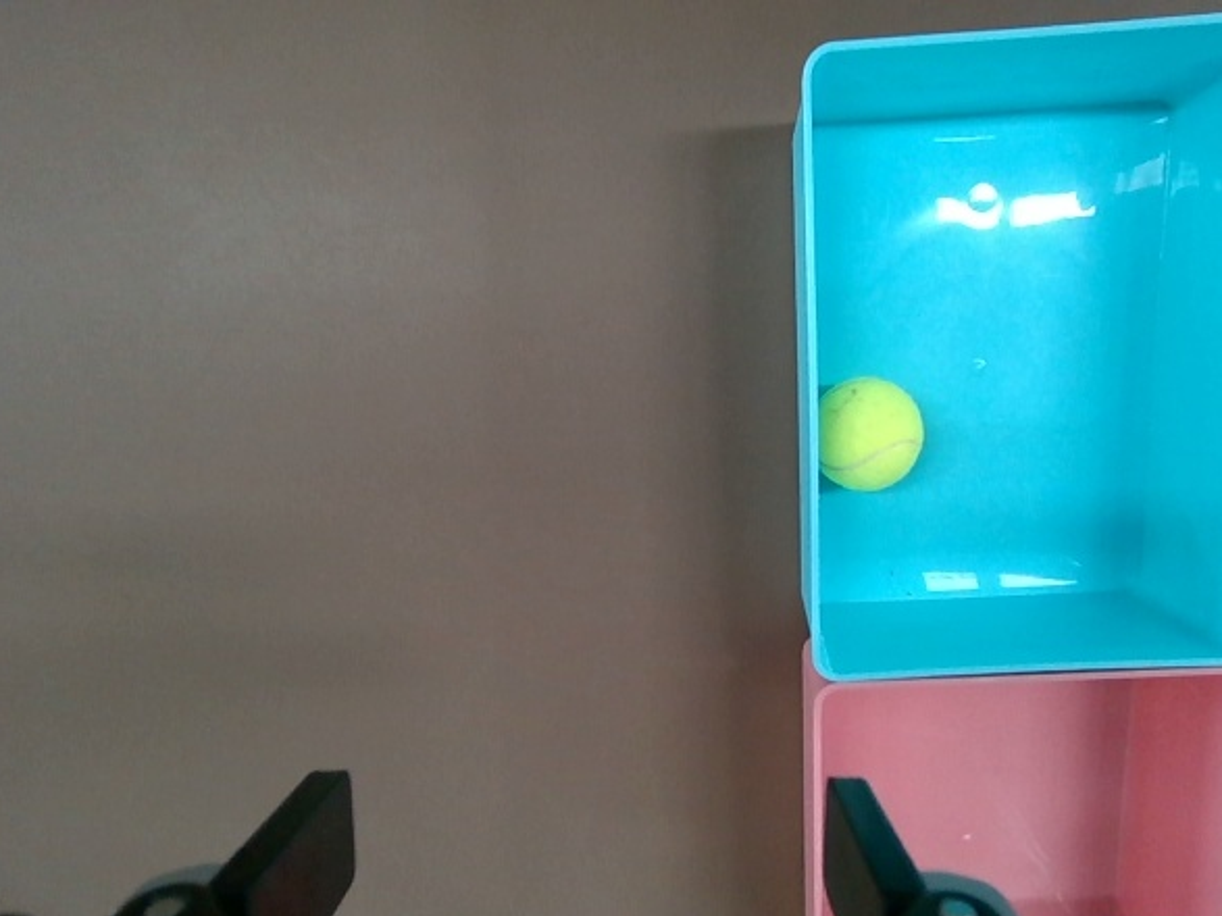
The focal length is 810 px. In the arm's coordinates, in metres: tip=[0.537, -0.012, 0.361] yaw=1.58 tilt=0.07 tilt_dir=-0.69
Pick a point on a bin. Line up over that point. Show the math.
Bin: pixel (1019, 646)
Spot straight below the gripper: (651, 500)
Gap right in the picture ≈ 0.211 m
Gap up in the picture ≈ -0.074 m
Picture right, in the arm's axes = (cos(yaw), sin(yaw)) = (cos(1.58), sin(1.58)) = (-0.009, 1.000)
Picture up, in the arm's axes = (-sin(yaw), cos(yaw)) = (-1.000, -0.009)
Move = gap right × picture right + gap up × picture up = 0.211 × (-0.009, 1.000) + (-0.074) × (-1.000, -0.009) = (0.072, 0.212) m
New position = tip + move = (0.537, -0.012) + (0.072, 0.212) = (0.609, 0.200) m
Length of the move = √(0.072² + 0.212²) = 0.224 m
Already lined up (within 0.02 m)? 0.224 ≥ 0.02, so no
